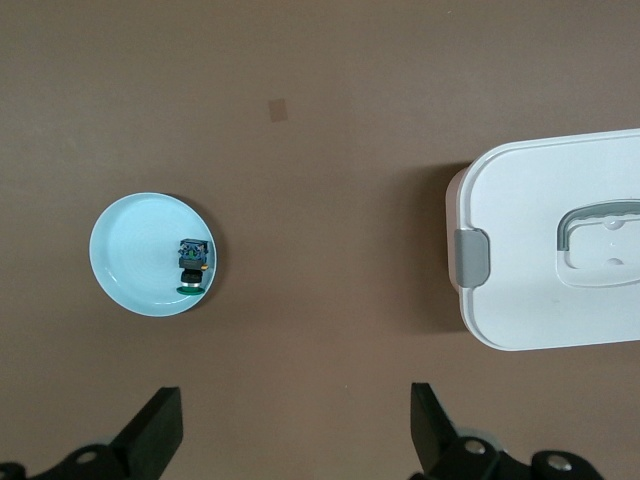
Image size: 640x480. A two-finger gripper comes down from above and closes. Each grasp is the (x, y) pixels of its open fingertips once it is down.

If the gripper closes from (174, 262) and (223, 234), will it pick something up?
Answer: Yes

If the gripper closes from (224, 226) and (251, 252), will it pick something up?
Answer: No

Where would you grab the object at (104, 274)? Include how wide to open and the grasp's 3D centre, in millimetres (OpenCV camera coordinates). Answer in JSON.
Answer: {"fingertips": [[176, 247], [205, 300]], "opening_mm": 90, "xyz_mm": [-196, 44, 575]}

